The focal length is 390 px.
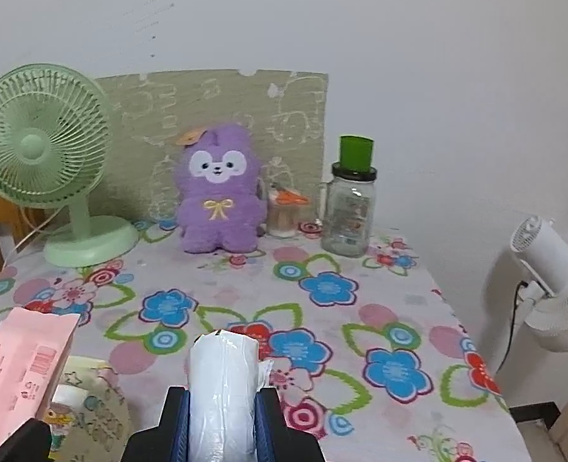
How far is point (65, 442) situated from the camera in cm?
17.2

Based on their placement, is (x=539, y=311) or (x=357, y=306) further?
(x=539, y=311)

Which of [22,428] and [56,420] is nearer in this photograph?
[22,428]

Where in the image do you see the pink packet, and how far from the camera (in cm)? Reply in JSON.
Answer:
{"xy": [7, 387], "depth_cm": 11.3}

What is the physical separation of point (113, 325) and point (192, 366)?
0.360m

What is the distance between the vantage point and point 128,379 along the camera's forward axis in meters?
0.346

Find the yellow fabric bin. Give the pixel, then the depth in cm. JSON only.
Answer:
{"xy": [92, 425], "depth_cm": 19.8}

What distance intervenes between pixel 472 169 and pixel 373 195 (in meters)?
0.303

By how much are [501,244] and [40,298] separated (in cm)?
92.4

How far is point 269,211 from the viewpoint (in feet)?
2.154

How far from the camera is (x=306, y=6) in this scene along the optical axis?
596 millimetres

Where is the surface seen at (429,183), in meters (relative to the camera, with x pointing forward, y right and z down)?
(0.744, 0.294, -0.103)

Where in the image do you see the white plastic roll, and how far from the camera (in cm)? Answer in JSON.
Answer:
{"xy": [224, 394], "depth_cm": 10.8}

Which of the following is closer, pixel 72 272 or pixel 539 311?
pixel 72 272

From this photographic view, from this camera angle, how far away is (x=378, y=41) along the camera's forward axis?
2.062 feet

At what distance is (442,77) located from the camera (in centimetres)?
65.8

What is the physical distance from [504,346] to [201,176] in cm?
92.5

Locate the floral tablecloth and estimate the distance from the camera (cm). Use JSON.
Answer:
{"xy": [400, 324], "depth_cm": 46.7}

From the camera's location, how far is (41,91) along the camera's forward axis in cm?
40.9

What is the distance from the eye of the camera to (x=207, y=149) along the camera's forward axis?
0.624 meters

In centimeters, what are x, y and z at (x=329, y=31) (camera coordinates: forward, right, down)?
(61.8, 9.1, -35.2)
